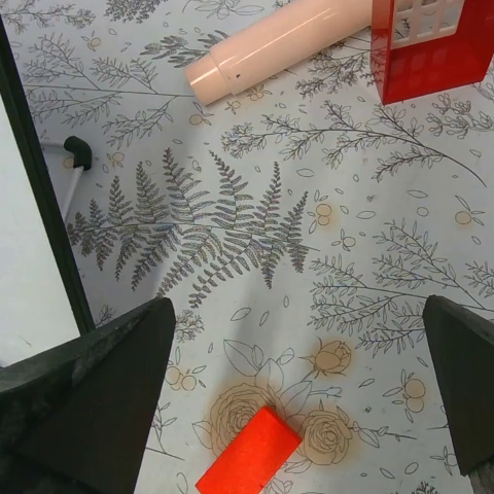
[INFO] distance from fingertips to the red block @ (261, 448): 4.0 inches
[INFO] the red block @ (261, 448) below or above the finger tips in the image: below
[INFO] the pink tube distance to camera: 10.4 inches
